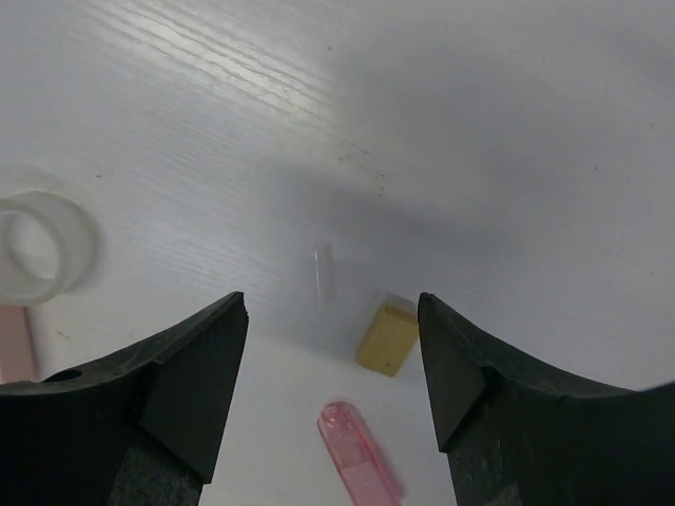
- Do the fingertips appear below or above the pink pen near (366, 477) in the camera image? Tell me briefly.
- The fingertips appear above the pink pen near (366, 477) in the camera image.
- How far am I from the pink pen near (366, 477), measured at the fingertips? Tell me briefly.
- Estimated at 15.0 cm.
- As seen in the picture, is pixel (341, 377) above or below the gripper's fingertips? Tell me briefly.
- Pixel (341, 377) appears below the gripper's fingertips in the picture.
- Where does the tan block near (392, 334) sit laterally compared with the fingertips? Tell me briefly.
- Should be 2.9 cm to the right.
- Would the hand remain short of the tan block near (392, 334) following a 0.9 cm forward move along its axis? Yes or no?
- yes
